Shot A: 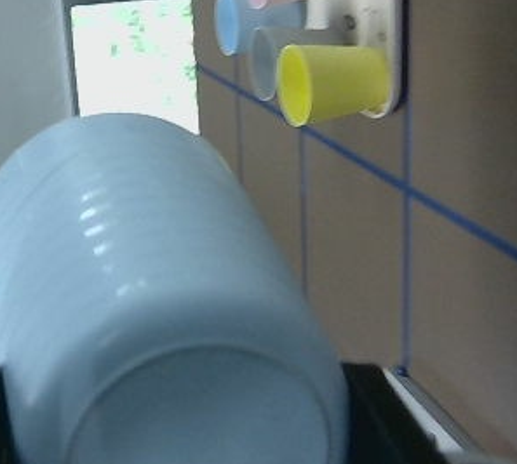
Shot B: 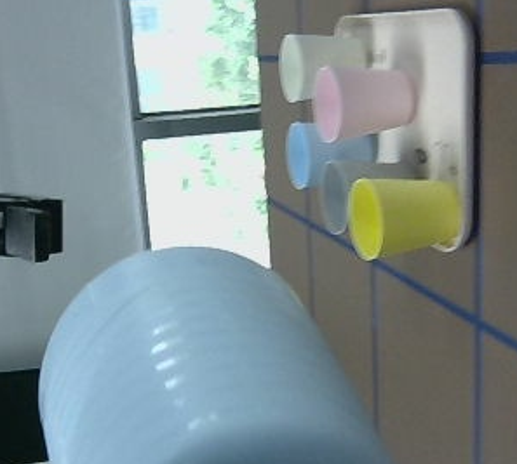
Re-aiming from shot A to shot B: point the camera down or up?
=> Up
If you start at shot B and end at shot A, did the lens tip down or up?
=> Down
